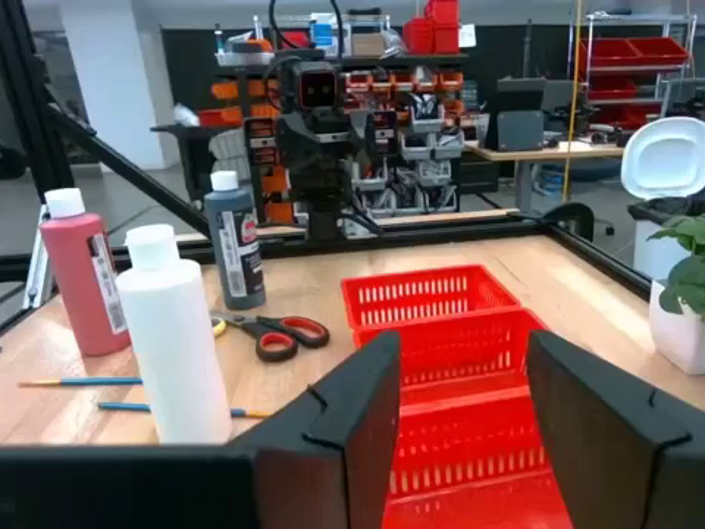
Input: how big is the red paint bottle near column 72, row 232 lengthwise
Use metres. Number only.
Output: 0.161
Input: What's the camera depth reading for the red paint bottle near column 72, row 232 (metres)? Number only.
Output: 0.432
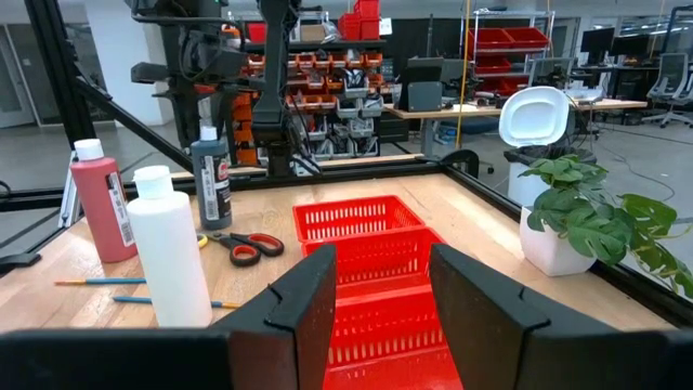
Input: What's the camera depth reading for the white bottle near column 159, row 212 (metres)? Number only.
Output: 0.288
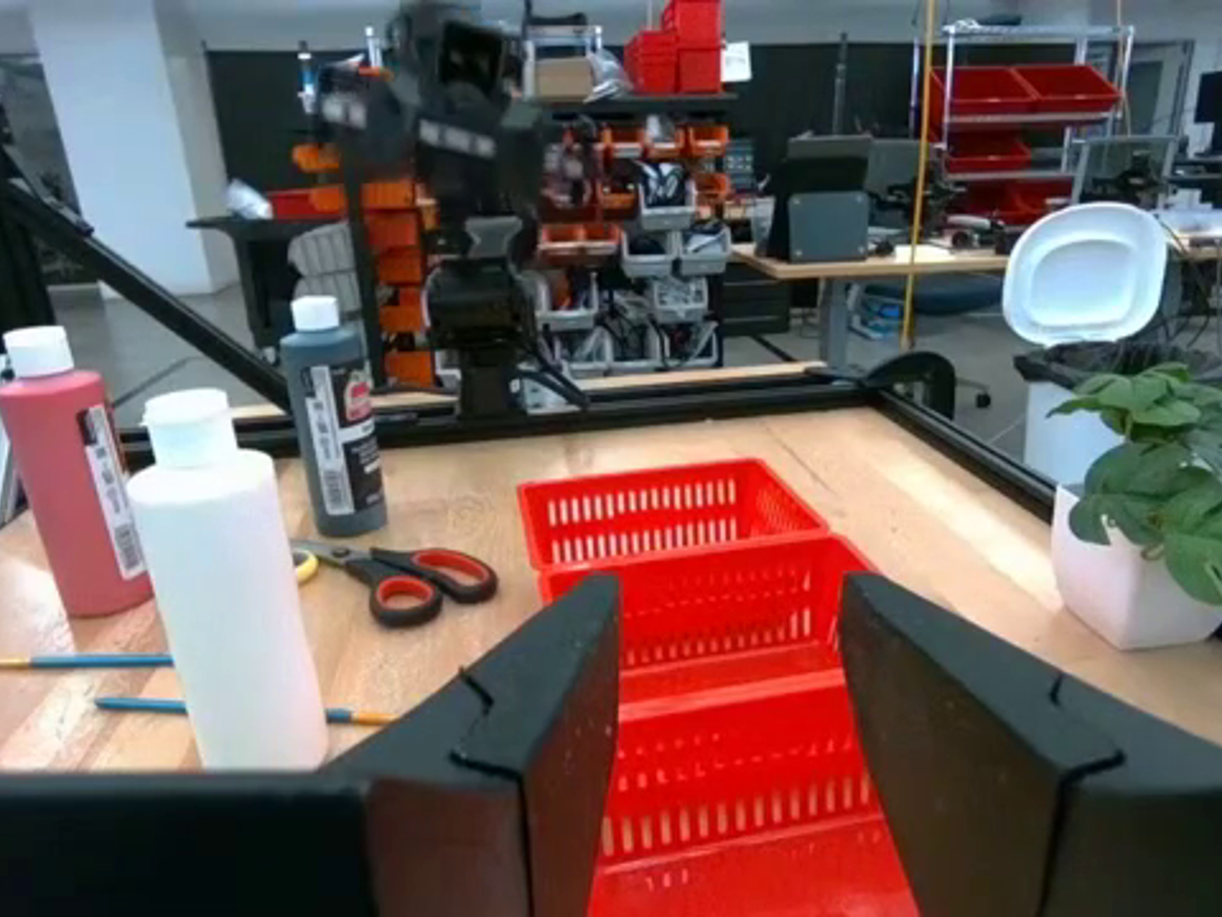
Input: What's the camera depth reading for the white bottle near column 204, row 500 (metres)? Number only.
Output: 0.288
